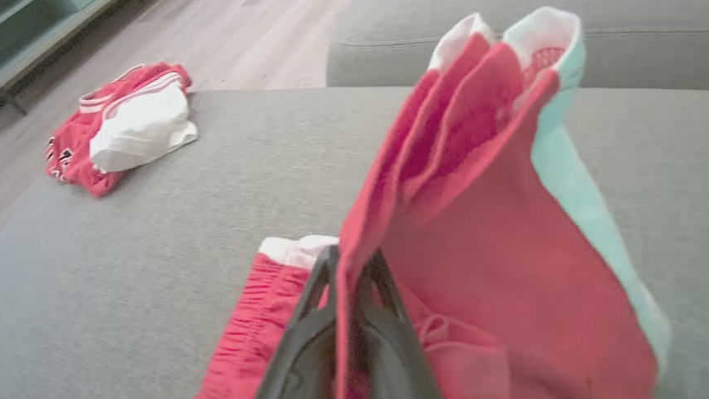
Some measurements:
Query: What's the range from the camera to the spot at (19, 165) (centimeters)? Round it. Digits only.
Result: 146
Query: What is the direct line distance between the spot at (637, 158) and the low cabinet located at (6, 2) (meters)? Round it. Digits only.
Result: 2.48
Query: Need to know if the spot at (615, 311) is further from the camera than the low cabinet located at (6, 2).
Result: no
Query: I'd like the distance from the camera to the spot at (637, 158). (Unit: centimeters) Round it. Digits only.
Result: 24
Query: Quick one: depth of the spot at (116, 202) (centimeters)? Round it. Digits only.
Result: 37
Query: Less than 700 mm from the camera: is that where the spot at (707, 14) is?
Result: yes
